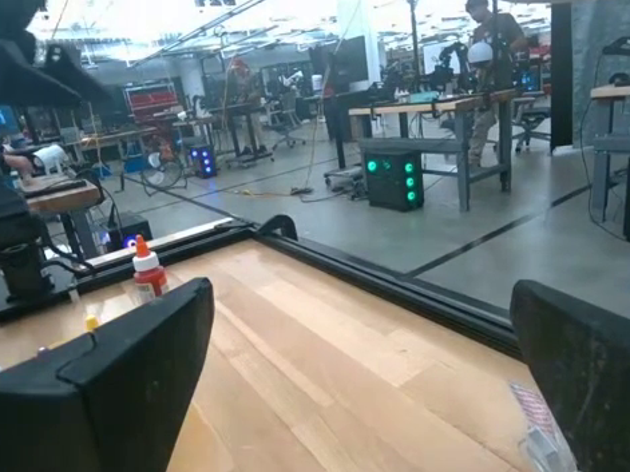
Query: Not the pixel distance, the real one: how far is the spot at pixel <440, 16> from the spot at pixel <135, 170>?
Result: 3.37 m
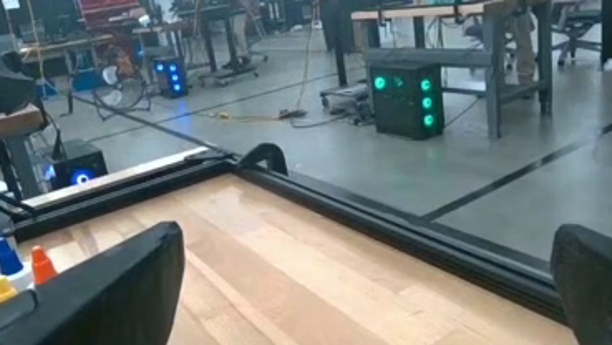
Query: Not the pixel distance, the real one: how far is the spot at pixel <128, 106> from the spot at pixel <393, 337>?
Result: 4.50 m
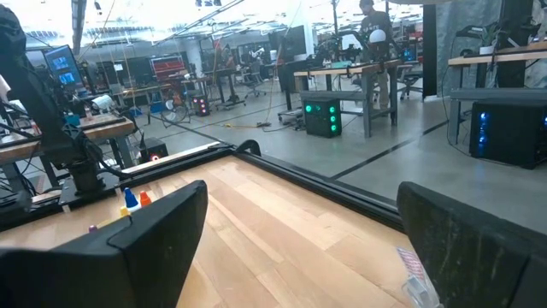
Query: Not the pixel distance, the real one: how far is the spot at pixel <348, 165> from the spot at pixel <384, 153>?
Result: 0.42 m
